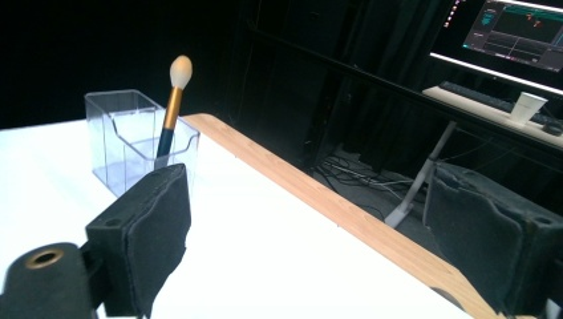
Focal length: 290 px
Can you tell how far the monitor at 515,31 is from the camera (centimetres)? 122.3 cm.
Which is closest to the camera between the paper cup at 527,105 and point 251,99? The paper cup at 527,105.
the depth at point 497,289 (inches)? 2.7 in.
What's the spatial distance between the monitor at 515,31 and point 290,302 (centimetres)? 153.2 cm.
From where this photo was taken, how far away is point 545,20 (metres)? 1.167 m.
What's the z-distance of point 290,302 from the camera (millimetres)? 278 mm.
